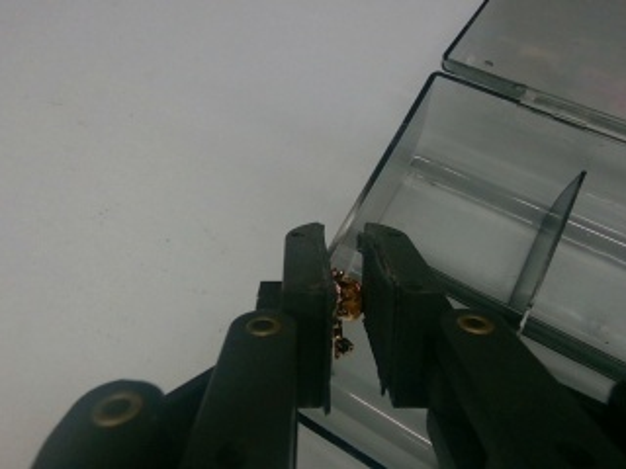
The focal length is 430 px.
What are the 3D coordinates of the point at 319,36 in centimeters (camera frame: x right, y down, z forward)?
(0.3, -10.3, 22.1)

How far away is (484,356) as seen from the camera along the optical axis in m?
0.062

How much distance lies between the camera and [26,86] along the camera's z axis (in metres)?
0.228

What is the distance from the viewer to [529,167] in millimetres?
176

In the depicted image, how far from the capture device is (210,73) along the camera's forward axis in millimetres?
218

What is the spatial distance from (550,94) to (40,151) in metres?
0.226

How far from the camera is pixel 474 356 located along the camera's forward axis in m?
0.062

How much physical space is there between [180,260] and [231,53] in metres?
0.115

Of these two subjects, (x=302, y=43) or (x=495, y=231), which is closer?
(x=495, y=231)

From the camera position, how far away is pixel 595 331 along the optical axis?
0.152 m

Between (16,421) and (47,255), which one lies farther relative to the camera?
(47,255)

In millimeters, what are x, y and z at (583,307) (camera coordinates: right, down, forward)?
(98, 27, 155)

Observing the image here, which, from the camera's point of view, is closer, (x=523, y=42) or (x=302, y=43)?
(x=523, y=42)

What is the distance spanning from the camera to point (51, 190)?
200mm

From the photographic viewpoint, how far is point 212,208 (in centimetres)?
18.8

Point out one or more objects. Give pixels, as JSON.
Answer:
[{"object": "clear compartment box", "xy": [476, 225]}]

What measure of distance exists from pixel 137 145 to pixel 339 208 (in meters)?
0.104

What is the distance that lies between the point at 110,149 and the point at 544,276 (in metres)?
0.200
